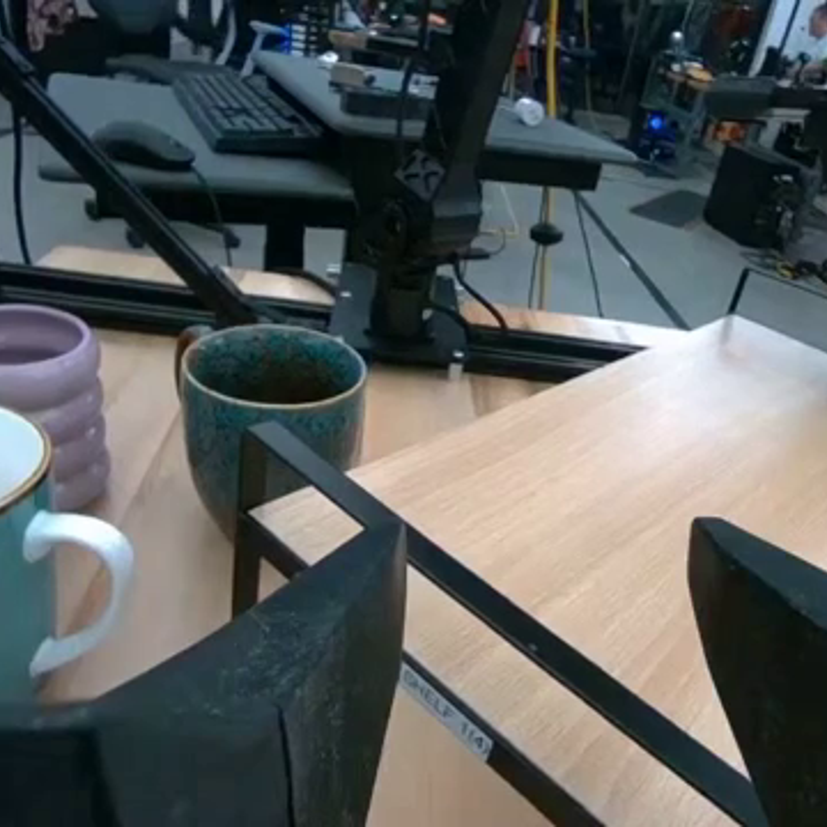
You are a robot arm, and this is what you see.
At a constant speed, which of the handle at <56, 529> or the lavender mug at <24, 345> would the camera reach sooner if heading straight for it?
the handle
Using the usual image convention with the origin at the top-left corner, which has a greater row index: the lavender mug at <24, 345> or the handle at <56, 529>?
the handle
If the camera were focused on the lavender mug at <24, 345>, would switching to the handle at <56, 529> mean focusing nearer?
yes
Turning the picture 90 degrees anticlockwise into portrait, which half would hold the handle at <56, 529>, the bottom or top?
bottom
